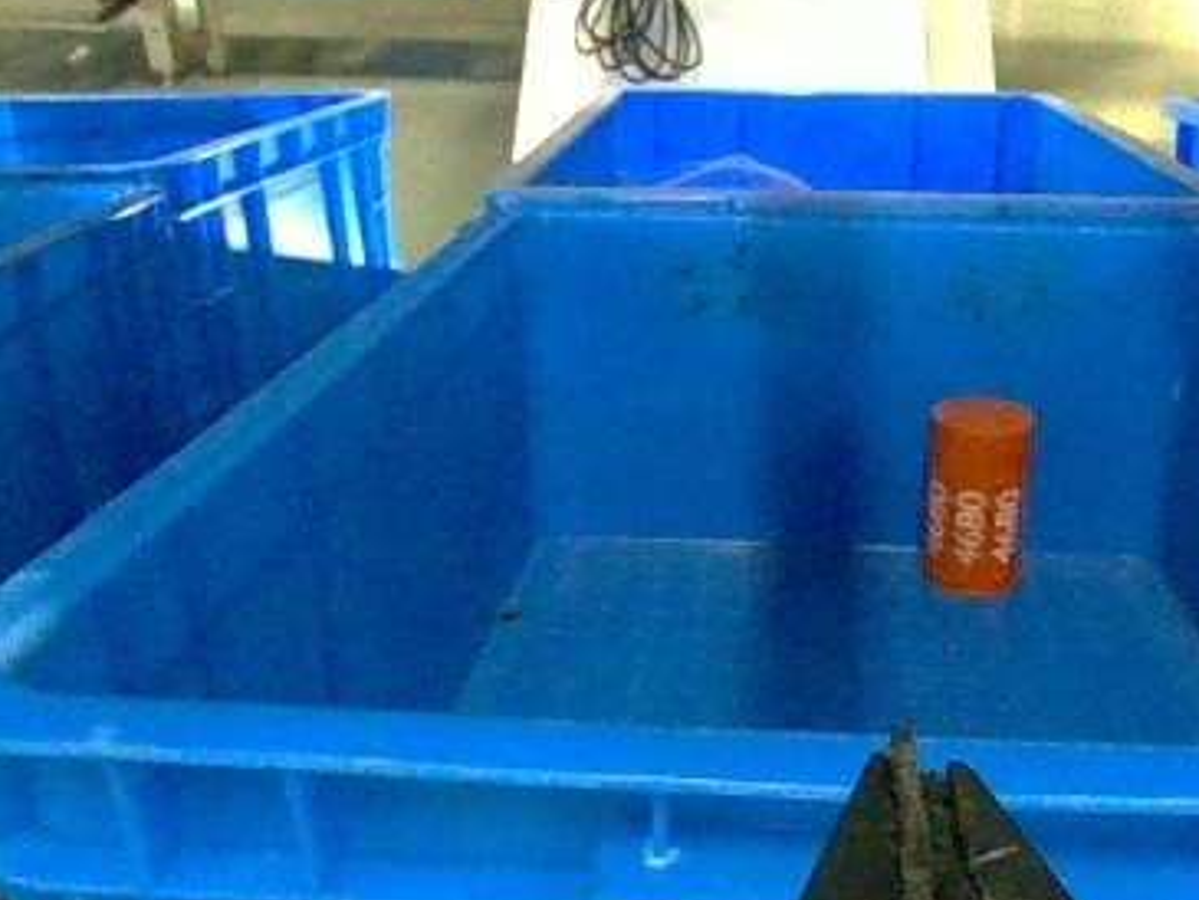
Report the longest visible dimension of the orange cap at pixel <977, 435>.
(a) 8.5 cm
(b) 31.9 cm
(c) 16.5 cm
(d) 61.7 cm
a
The orange cap at pixel <977, 435>: how wide?
(a) 4.1 cm
(b) 2.8 cm
(c) 2.0 cm
(d) 1.4 cm
a
what depth is the orange cap at pixel <977, 435> at
(a) 34.4 cm
(b) 13.1 cm
(c) 55.7 cm
(d) 21.3 cm
c
